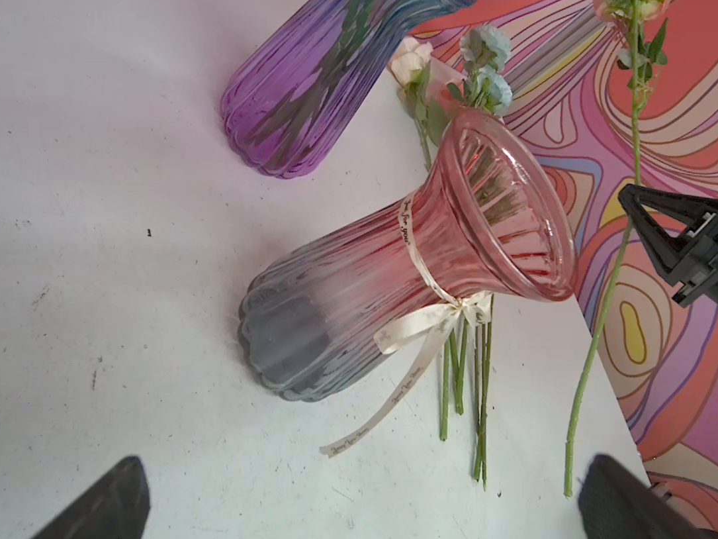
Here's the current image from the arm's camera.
Can you measure the empty pink vase @ column 405, row 270 to the spot at pixel column 529, row 81? Roughly is fine. Use a full sentence.
The spot at pixel column 529, row 81 lies at a distance from the empty pink vase @ column 405, row 270 of about 0.84 m.
Estimate depth: the spot at pixel column 586, row 258. Roughly is fine. Use a full sentence.
The spot at pixel column 586, row 258 sits 0.81 m from the camera.
From the camera's point of view, is the empty pink vase @ column 405, row 270 or the spot at pixel column 241, row 343 farther away? Use a full sentence.
Of the spot at pixel column 241, row 343 and the empty pink vase @ column 405, row 270, the more remote from the camera is the spot at pixel column 241, row 343.
depth of the spot at pixel column 673, row 83
Roughly is fine. Use a full sentence.
In this image, the depth of the spot at pixel column 673, row 83 is roughly 0.72 m.
